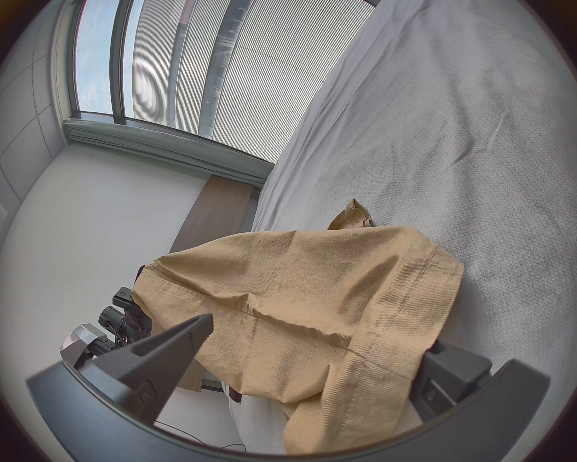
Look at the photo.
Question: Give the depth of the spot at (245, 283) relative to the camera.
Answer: 199 millimetres

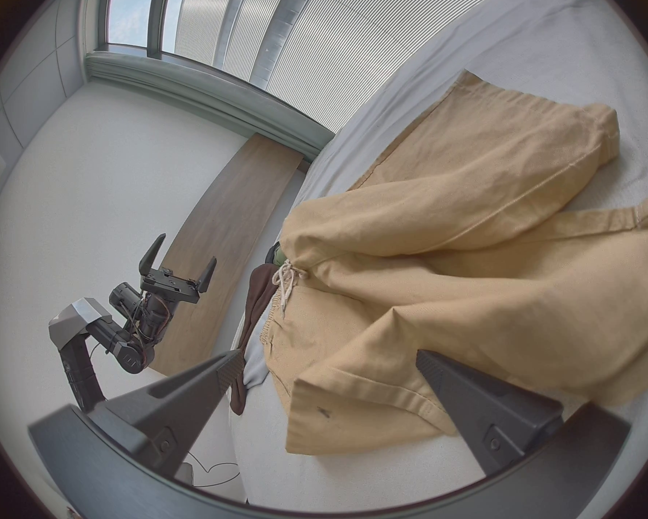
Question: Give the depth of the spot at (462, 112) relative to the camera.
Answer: 146 millimetres

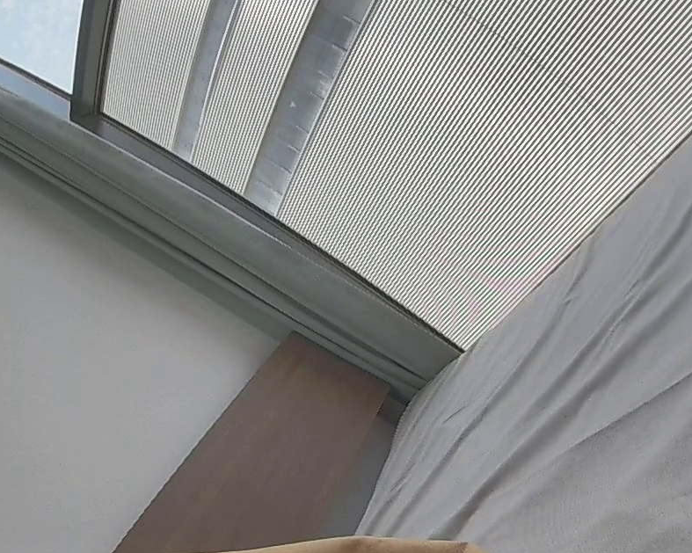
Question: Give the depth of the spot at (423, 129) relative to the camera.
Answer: 1246 millimetres

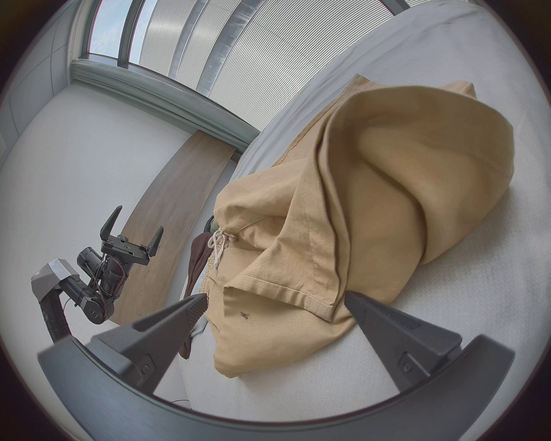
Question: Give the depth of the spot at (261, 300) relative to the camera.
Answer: 120 millimetres

